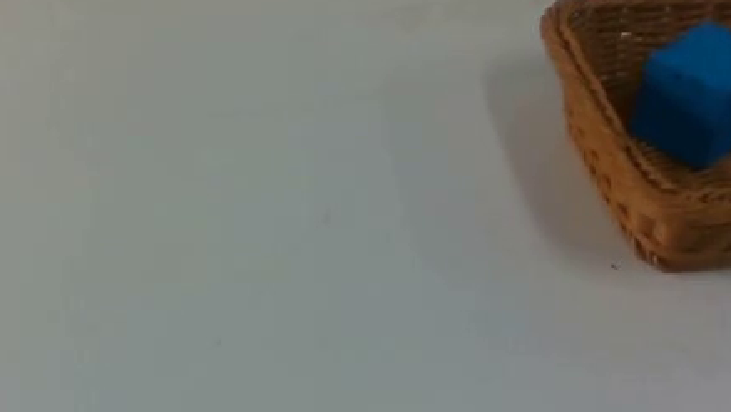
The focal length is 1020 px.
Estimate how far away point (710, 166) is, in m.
0.56
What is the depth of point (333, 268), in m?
0.54
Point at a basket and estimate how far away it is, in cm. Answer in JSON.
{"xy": [678, 211], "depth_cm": 47.9}
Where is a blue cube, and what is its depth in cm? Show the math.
Pixel: (688, 106)
Edges: (685, 32), (685, 163)
Size in the image = 163 - 32 = 131 px
Actual size ≈ 6.9 cm
Depth = focal length * actual size / size in the image = 1020 * 6.9 / 131 = 53.7 cm
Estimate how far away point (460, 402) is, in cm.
48.3
